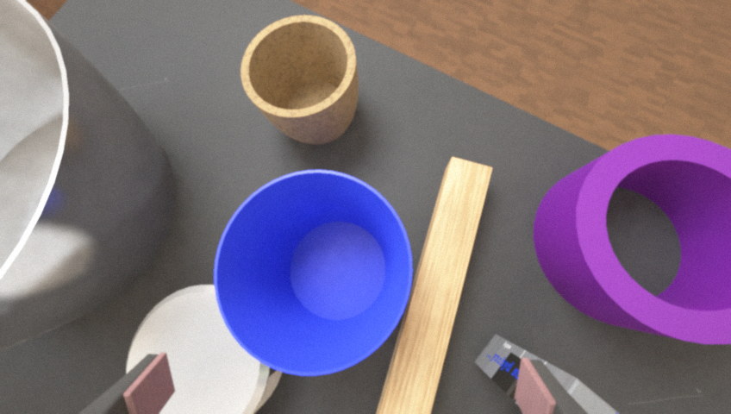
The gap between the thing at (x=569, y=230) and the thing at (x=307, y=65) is 13.9 centimetres.
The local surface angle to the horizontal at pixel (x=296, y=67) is 80°.
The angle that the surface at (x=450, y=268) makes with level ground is 0°.
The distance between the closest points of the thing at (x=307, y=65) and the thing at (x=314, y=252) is 4.5 centimetres.
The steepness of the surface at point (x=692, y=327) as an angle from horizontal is 0°.
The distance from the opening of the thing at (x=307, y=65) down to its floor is 5.1 centimetres.
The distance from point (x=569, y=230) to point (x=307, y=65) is 20.2 centimetres.
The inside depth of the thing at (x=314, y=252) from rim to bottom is 6.9 centimetres.
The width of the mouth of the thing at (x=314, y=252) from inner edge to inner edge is 8.6 centimetres.
